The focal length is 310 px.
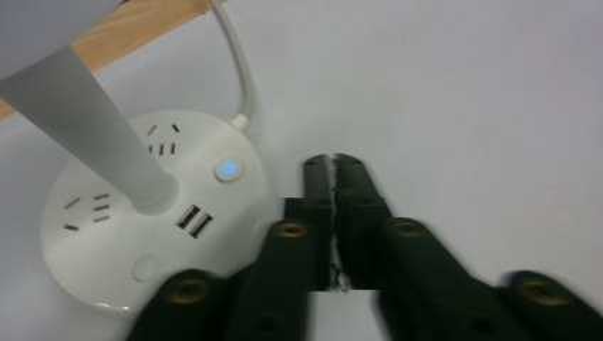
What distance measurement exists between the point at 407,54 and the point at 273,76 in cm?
11.2

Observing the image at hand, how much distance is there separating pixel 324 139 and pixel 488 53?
16.7 cm

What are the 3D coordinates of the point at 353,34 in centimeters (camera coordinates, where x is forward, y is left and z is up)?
(26.5, -4.6, 11.7)

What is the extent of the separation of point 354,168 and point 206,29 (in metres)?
0.228

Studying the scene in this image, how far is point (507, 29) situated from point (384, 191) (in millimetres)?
205

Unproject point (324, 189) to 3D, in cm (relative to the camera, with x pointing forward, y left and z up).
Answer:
(8.7, -0.7, -0.6)

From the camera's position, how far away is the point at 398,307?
63mm

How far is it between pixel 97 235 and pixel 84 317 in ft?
0.158

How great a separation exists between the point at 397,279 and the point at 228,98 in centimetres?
19.6

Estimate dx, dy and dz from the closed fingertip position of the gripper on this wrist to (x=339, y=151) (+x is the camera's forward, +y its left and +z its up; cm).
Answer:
(9.7, -1.6, 1.9)

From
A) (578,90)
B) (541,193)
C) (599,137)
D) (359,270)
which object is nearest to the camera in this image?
(359,270)

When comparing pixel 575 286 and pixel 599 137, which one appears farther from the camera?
pixel 599 137

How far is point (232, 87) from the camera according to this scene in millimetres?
234

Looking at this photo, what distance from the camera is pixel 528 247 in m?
0.178

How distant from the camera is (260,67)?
0.804 feet

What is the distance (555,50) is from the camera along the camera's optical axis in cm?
25.9

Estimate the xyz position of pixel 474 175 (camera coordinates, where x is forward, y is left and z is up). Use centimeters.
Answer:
(20.1, -11.4, -0.4)

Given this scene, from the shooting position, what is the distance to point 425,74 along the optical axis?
24.4 centimetres

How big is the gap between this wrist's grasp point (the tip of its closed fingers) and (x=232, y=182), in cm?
7.0

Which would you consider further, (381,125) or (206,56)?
(206,56)

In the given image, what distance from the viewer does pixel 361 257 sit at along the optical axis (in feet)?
0.256

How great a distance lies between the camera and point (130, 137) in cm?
12.0

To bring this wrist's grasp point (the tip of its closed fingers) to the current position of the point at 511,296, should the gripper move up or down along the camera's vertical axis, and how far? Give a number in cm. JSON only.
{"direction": "down", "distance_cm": 1.6}

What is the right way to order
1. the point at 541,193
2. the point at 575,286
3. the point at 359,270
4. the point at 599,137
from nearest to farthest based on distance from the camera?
the point at 359,270 < the point at 575,286 < the point at 541,193 < the point at 599,137

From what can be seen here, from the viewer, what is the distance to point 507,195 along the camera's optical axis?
194 millimetres

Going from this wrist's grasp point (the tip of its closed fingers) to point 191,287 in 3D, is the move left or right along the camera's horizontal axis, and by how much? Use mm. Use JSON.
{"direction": "left", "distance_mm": 31}

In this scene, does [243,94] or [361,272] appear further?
[243,94]
